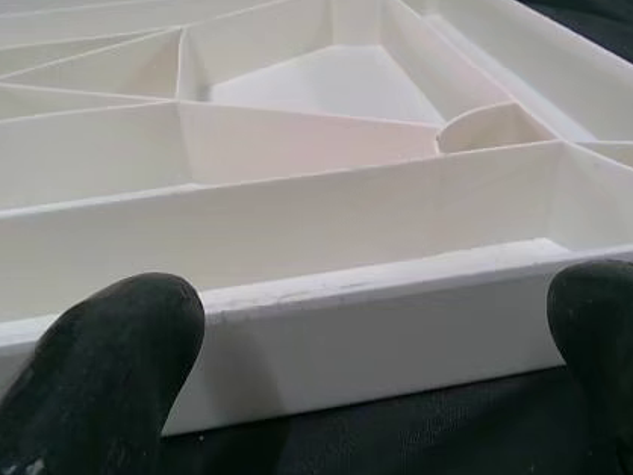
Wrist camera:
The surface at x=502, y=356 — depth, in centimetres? about 12.8 centimetres
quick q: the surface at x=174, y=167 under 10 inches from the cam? yep
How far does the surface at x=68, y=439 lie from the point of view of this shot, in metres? about 0.061 metres
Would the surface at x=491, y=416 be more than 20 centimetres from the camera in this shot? nope
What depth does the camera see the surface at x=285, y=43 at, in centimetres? about 31.2 centimetres
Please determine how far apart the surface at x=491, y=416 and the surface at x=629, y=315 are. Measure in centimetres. about 5.7 centimetres
